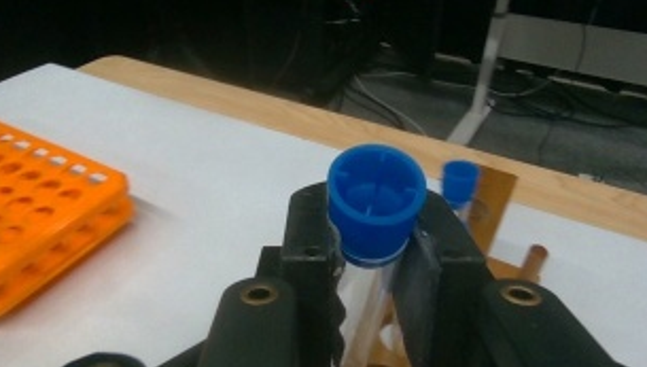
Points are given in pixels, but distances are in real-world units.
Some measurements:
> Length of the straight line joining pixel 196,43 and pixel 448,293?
172.0 cm
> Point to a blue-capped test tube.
370,251
